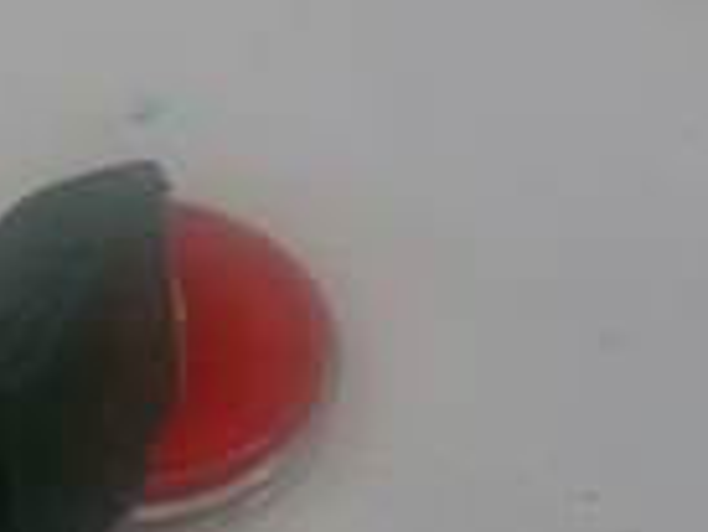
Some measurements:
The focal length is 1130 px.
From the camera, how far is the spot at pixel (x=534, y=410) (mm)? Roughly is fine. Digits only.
241
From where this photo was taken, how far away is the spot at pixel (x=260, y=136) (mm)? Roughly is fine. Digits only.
294
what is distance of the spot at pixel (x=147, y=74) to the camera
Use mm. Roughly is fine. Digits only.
306
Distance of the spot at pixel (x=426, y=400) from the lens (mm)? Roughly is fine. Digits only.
239
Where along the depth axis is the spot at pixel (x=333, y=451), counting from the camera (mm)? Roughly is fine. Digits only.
227
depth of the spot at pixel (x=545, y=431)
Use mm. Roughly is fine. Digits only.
237
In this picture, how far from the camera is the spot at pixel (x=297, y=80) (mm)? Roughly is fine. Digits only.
315
